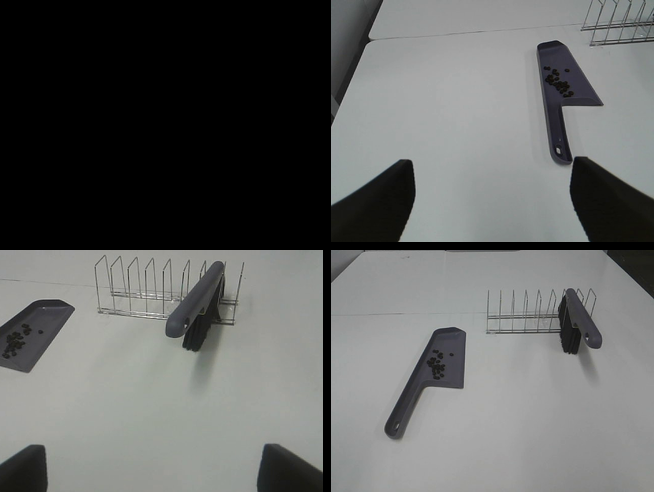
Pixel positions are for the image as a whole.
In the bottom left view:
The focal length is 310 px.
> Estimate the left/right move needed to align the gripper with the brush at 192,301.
right by 6.8 centimeters
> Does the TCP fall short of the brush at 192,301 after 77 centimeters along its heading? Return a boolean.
false
